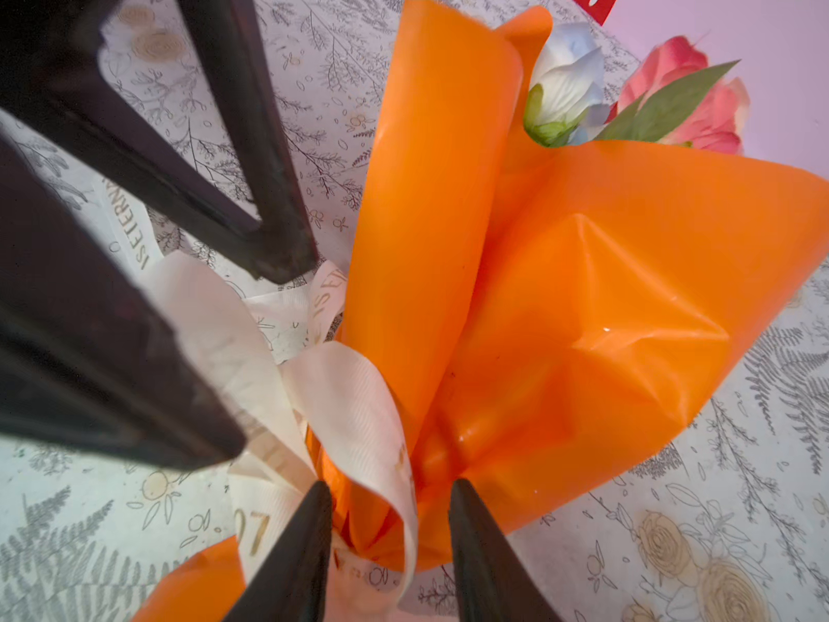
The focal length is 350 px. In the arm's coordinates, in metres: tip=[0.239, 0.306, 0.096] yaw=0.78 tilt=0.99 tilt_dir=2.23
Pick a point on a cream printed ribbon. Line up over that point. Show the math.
Cream printed ribbon: at (325, 390)
Where the gripper would land: (386, 502)
Gap right in the image ≈ -0.019 m
Gap up in the image ≈ 0.025 m
Image right, in the arm's axes = (cos(yaw), sin(yaw)) = (cos(0.78), sin(0.78)) = (0.711, 0.703)
Image up, in the arm's axes = (-sin(yaw), cos(yaw)) = (-0.703, 0.711)
Move = gap right * image right + gap up * image up = -0.019 * (0.711, 0.703) + 0.025 * (-0.703, 0.711) = (-0.031, 0.004) m
Target = tip + move = (0.239, 0.306) + (-0.031, 0.004) = (0.208, 0.310) m
Distance to move = sqrt((-0.031)^2 + 0.004^2) = 0.031 m
Lined up before moving (within 0.02 m)? 0.031 >= 0.02, so no
